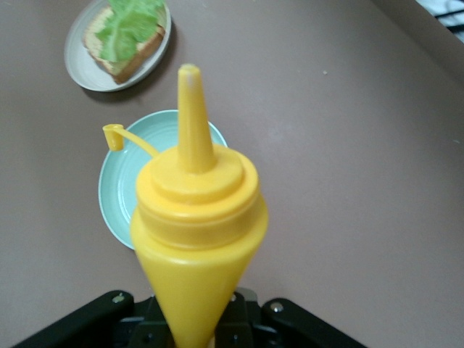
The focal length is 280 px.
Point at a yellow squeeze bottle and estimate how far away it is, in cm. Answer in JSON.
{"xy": [199, 222], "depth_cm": 7.4}
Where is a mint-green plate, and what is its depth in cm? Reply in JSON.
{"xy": [121, 167], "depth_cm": 41.3}
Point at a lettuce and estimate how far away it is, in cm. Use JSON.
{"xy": [133, 22], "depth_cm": 43.8}
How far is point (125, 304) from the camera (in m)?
0.107
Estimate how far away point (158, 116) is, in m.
0.404
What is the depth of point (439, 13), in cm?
36.1
